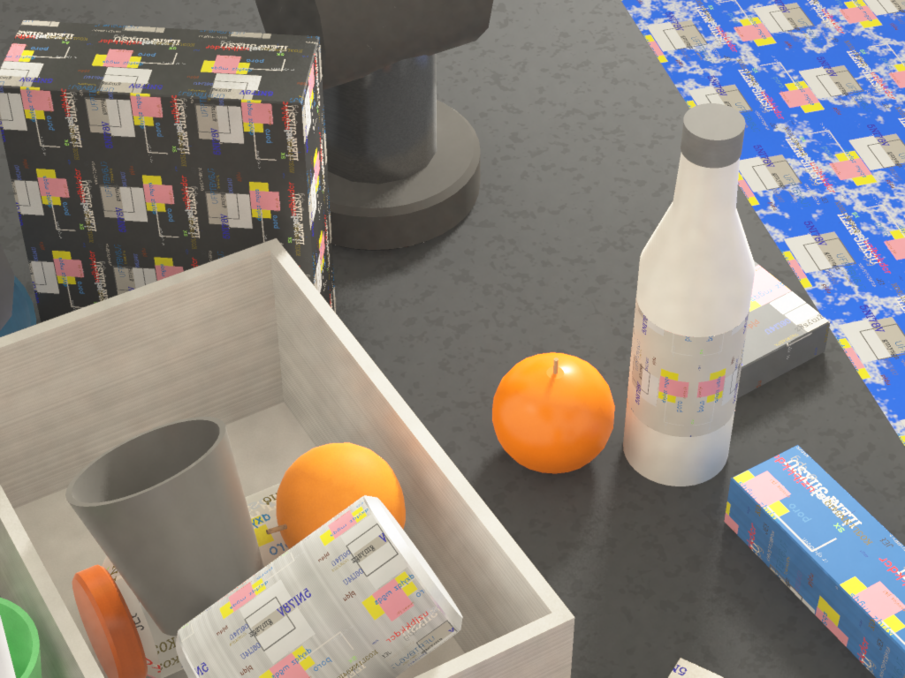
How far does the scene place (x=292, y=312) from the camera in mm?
1008

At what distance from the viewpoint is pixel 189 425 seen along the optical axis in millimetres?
886

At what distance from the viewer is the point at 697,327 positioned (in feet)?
3.143

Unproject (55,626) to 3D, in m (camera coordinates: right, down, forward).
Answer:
(-0.177, 0.128, 0.828)

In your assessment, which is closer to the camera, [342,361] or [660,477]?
[342,361]

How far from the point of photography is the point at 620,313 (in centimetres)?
114.5

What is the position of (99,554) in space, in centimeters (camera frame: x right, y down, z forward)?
(-19.0, 11.6, 100.2)

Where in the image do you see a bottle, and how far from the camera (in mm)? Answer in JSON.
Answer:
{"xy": [691, 312], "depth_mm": 951}

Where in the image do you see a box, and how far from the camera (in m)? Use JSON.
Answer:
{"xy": [162, 154], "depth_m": 0.992}

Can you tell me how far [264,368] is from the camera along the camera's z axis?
106.0 centimetres

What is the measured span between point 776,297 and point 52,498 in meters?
0.440

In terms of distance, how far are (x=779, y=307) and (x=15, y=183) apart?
1.473 ft

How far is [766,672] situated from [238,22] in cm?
67.0

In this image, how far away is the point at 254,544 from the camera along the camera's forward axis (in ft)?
2.848

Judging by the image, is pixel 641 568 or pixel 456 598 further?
pixel 641 568

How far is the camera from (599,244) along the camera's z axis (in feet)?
3.913

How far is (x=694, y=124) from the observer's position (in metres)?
0.902

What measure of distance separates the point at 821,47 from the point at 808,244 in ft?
1.590
